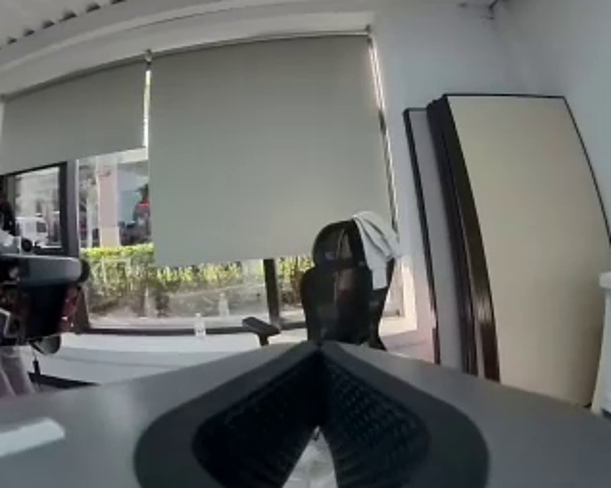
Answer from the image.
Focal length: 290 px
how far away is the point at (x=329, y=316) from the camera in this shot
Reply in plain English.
The camera is separated from the point at (x=329, y=316) by 112 cm.
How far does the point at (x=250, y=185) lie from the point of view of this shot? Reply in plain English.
From the lens, the point at (x=250, y=185) is about 201 cm away.
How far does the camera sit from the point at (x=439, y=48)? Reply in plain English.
The photo places the point at (x=439, y=48) at a depth of 171 cm.
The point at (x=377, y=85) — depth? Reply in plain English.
The range from the camera to the point at (x=377, y=85) is 193 cm.
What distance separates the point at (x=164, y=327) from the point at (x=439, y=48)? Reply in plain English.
The distance separating the point at (x=164, y=327) and the point at (x=439, y=48) is roughly 299 cm.
